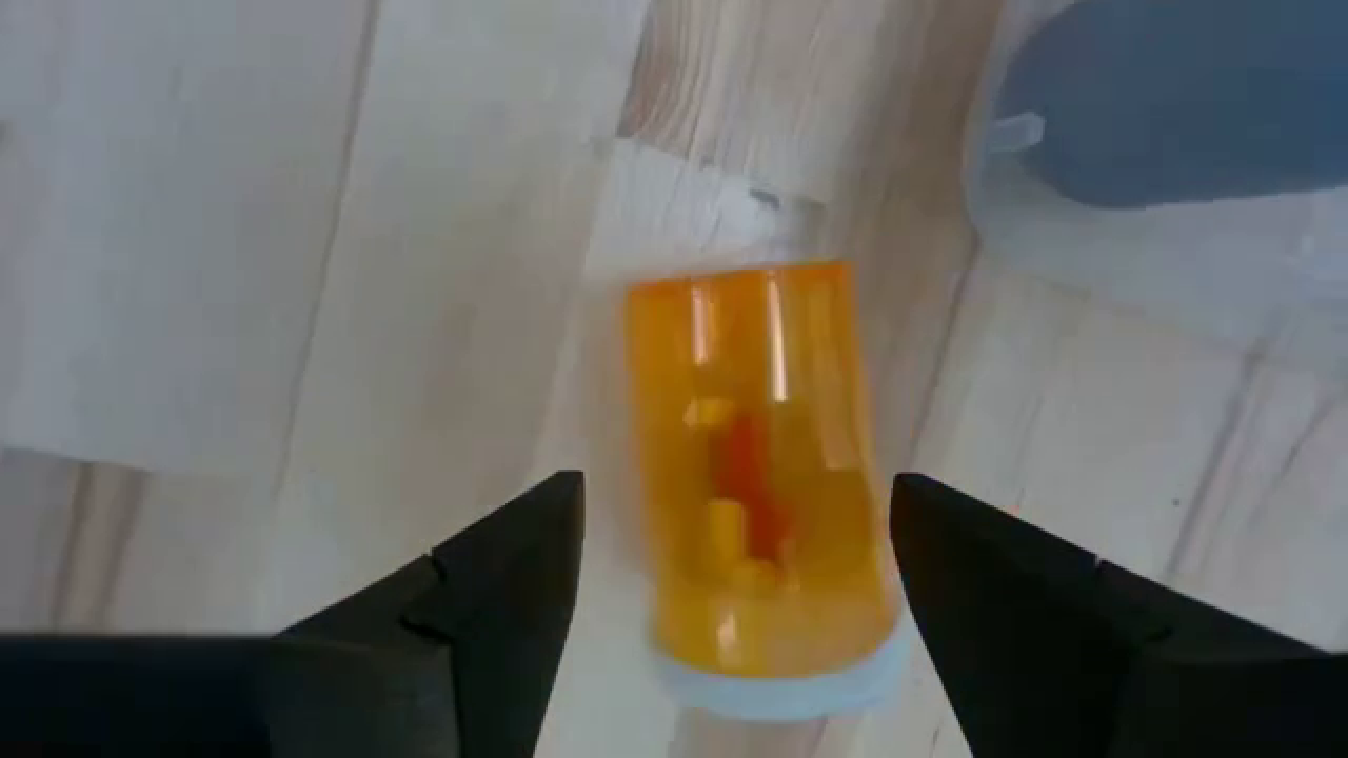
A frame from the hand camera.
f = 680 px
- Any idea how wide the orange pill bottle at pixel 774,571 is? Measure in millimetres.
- 41 millimetres
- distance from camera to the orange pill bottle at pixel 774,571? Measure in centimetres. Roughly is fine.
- 12 centimetres
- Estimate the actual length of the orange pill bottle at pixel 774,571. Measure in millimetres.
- 80 millimetres
